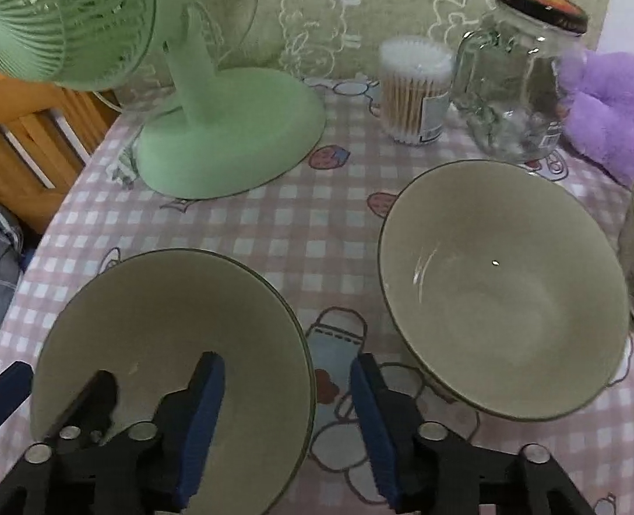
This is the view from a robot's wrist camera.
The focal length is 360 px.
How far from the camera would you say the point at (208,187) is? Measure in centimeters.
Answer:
Roughly 25.8 cm
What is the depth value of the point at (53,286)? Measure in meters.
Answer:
Roughly 0.228 m
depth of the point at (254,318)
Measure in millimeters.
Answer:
Roughly 138 mm
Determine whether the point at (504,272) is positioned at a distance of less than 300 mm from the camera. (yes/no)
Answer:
Yes
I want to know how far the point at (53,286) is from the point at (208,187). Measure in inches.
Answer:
Roughly 5.9 in
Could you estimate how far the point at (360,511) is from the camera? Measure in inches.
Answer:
Roughly 5.8 in
